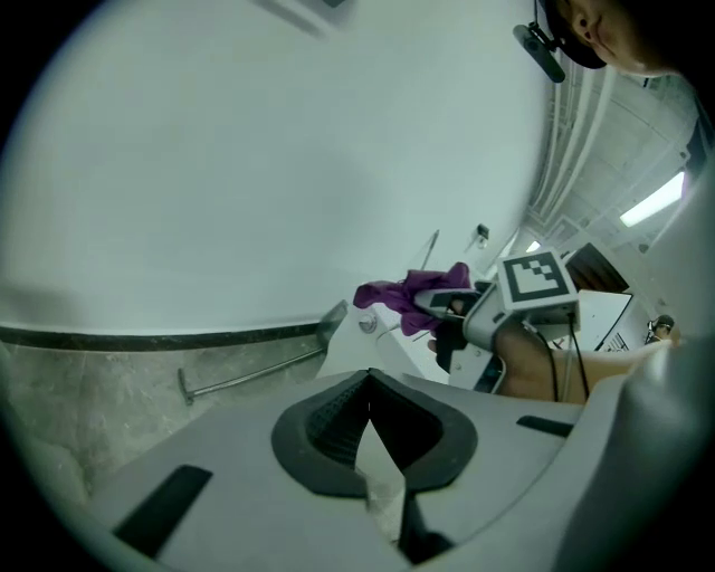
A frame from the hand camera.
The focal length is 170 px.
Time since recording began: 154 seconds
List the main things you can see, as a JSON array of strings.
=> ["gripper jaws", "wall", "floor", "cloth", "second gripper", "square marker", "person", "cap", "ceiling lights", "pipes"]
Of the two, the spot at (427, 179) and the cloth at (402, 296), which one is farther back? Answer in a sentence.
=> As for the spot at (427, 179) and the cloth at (402, 296), the farther away is the spot at (427, 179).
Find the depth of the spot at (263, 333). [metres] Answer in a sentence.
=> The spot at (263, 333) appears at a camera distance of 0.634 meters.
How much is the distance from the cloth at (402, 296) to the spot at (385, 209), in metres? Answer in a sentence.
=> The 3D distance between the cloth at (402, 296) and the spot at (385, 209) comes to 0.461 meters.
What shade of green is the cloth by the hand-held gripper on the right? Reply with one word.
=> Purple
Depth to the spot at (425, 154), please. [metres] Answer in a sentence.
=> The range from the camera to the spot at (425, 154) is 0.499 meters.
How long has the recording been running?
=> The recording has been running for 154 seconds.
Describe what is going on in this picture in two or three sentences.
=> A gripper's jaws are in the foreground, with a large pale wall behind them and a strip of floor at the left. On the right, a person wearing a dark cap holds a second gripper with a square marker on it, and that gripper has a piece of cloth. A ceiling with pipes and bright lights shows at the far right.
